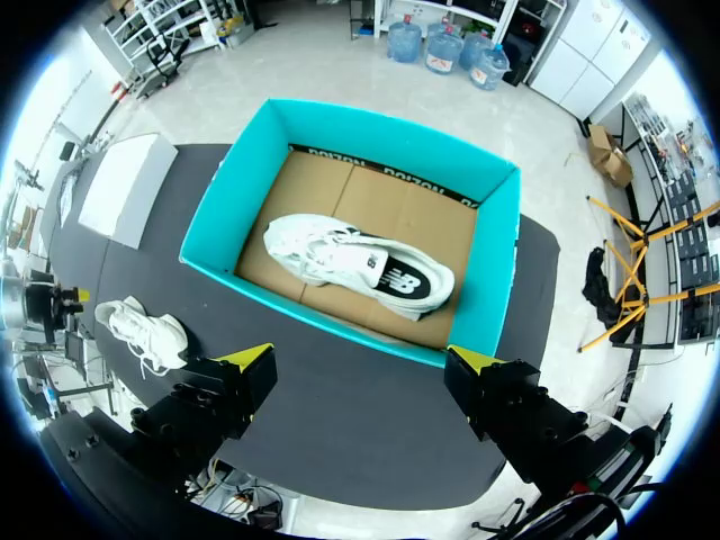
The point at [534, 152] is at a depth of 134.1cm.
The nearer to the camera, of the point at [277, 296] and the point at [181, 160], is the point at [277, 296].
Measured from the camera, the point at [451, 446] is 33.5cm away.
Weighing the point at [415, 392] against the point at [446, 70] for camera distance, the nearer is the point at [415, 392].
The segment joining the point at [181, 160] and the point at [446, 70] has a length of 203.3cm.
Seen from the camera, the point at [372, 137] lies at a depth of 33.4cm.
